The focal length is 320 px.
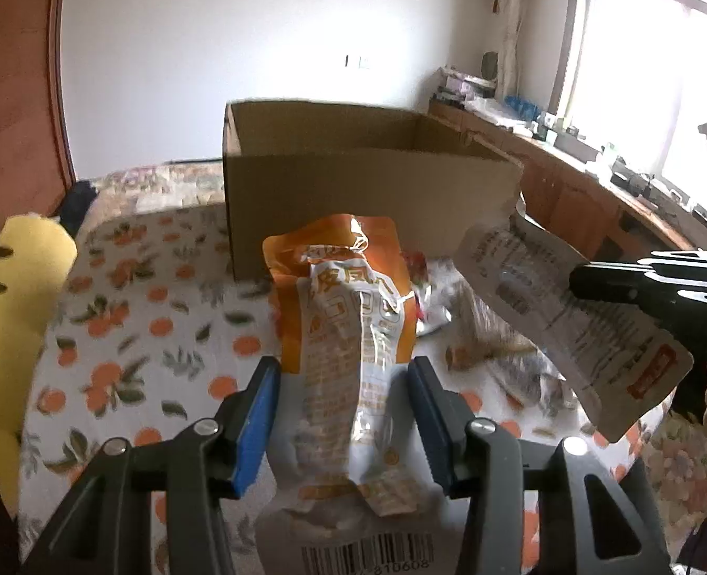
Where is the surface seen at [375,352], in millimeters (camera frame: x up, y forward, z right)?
(-22, 108, 7)

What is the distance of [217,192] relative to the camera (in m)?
0.964

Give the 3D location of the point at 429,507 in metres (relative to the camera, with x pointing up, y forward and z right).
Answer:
(-0.063, 0.075, 0.022)

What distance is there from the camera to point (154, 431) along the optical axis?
0.165 meters

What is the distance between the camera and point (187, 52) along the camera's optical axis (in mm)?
1285

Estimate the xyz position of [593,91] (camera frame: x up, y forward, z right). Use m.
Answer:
(1.202, 1.302, 1.505)

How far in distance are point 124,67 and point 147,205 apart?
1267 millimetres

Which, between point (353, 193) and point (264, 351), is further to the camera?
point (353, 193)

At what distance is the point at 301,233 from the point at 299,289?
0.036 metres

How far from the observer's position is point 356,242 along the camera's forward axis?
0.475 feet

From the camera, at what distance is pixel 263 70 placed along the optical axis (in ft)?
5.078

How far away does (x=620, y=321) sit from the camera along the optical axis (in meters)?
0.132

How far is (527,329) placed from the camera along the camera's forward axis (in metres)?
0.178

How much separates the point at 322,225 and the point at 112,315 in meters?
0.216

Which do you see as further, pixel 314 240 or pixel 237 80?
pixel 237 80

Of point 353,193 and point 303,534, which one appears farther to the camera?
point 353,193

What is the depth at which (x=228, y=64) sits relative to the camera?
1.441 metres

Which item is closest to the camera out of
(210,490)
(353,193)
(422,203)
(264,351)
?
(210,490)

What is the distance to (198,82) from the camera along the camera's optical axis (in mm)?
1442

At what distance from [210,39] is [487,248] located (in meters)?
1.976

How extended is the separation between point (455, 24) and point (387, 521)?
2.589m

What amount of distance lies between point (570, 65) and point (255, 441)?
7.452 feet

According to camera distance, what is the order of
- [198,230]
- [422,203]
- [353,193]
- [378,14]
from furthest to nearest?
1. [378,14]
2. [198,230]
3. [422,203]
4. [353,193]
